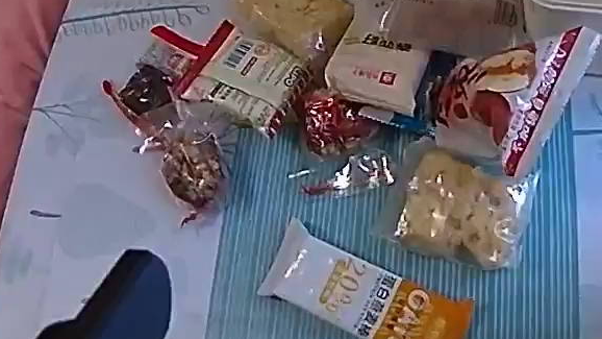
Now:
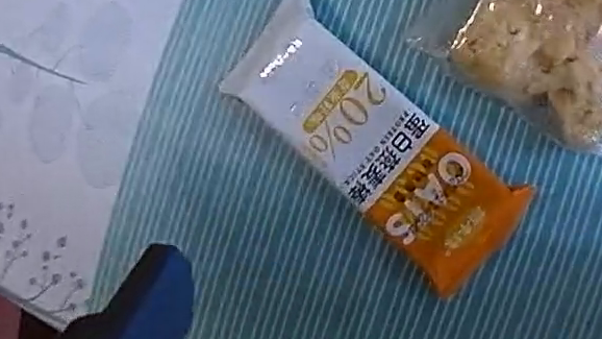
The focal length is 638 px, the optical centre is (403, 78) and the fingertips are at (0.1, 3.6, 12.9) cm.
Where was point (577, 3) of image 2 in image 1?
[465, 183]
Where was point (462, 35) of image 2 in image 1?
[403, 221]
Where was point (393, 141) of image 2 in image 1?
[377, 294]
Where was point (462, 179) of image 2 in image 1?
[425, 304]
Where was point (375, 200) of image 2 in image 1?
[375, 332]
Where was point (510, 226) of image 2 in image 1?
[465, 325]
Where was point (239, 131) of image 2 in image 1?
[277, 315]
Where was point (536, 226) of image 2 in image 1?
[483, 322]
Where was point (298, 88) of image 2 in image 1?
[310, 278]
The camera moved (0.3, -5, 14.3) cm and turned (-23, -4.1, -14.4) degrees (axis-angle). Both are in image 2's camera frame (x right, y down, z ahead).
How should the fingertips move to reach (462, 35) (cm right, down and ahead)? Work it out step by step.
Match in image 1: (403, 221)
Lens distortion: small
Corrected for the turn = (403, 221) rotated by (23, 4.1, 14.4) degrees = (446, -35)
Shift in y = -35 - 35 = -70 px
Pixels from centre = -35 - 78 = -113 px
Depth = (focal length * move down - pixels from centre * move ahead) / shift = (638 * (-5) - (-113) * 14.3) / (-70) = (-3190 - (-1615.9)) / (-70) = -1574.1 / (-70) = 22.5 cm
Right of the camera = (x - centre x) * depth / focal length = (462 - 403) * 22.5 / 638 = 2.1 cm
Down from the camera = (y - centre y) * depth / focal length = (35 - 78) * 22.5 / 638 = -1.5 cm
Offset = (right, down, depth) - fingertips = (2.1, -1.5, 22.5) - (0.1, 3.6, 12.9) = (2.0, -5.1, 9.6) cm
Would the fingertips close on that exact spot? no
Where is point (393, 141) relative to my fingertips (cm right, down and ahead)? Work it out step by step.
Match in image 1: (377, 294)
Lens distortion: too large to triangulate
Estimated depth ~ 23.1 cm
Right of the camera = (x - centre x) * depth / focal length = (393 - 403) * 23.1 / 638 = -0.4 cm
Down from the camera = (y - centre y) * depth / focal length = (141 - 78) * 23.1 / 638 = 2.3 cm
Offset = (right, down, depth) - fingertips = (-0.4, 2.3, 23.1) - (0.1, 3.6, 12.9) = (-0.5, -1.3, 10.2) cm
Would the fingertips close on that exact spot? no
